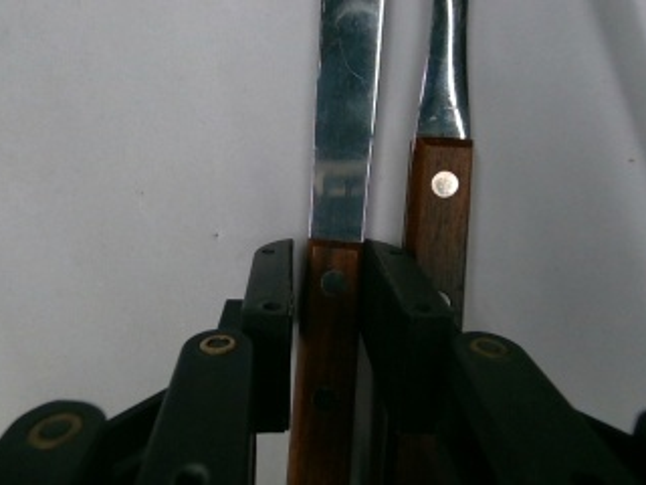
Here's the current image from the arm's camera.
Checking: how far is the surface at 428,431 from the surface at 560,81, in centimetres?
~8.5 cm

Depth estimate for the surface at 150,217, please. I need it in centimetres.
I'd say 10.5 cm.

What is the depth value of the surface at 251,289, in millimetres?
I'd say 74 mm.

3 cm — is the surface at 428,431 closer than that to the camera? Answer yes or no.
no

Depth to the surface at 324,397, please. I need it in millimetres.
I'd estimate 88 mm.

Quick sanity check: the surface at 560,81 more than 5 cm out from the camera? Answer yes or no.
yes

